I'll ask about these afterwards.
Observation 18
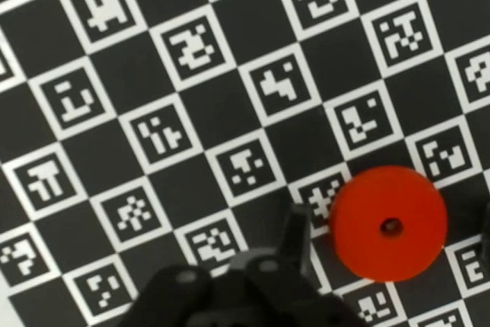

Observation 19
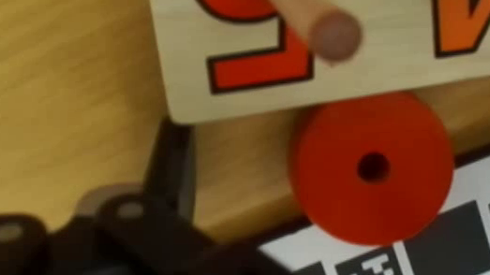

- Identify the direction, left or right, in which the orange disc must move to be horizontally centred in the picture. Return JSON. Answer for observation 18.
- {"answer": "left"}
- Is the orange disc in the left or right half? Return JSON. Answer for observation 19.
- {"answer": "right"}
